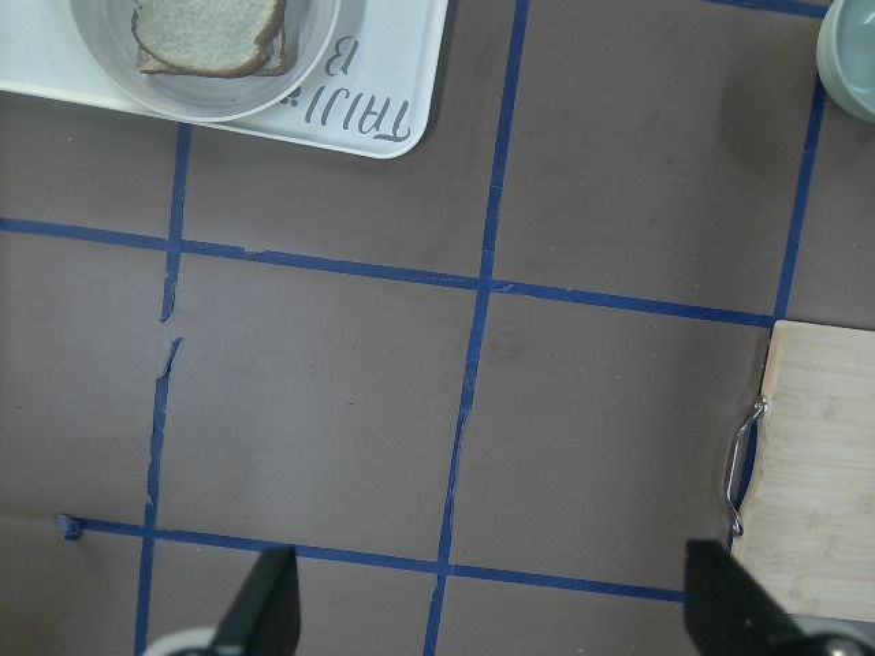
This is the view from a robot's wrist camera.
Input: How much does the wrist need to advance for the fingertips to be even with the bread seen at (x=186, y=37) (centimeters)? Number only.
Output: 30.7
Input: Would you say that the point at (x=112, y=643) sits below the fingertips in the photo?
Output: yes
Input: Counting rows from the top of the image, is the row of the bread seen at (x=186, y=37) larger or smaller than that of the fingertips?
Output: smaller
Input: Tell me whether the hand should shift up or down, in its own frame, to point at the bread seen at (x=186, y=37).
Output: up
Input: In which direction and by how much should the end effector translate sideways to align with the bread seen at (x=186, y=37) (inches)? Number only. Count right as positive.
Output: -7.4
